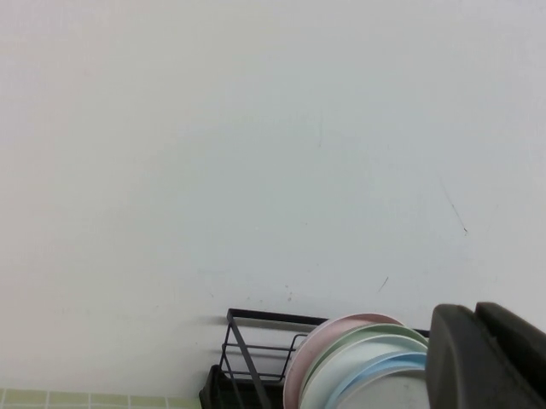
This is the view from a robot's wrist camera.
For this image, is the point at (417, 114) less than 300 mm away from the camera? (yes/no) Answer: no
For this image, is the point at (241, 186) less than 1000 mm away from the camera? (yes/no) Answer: yes
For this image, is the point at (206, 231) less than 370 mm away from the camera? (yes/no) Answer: no
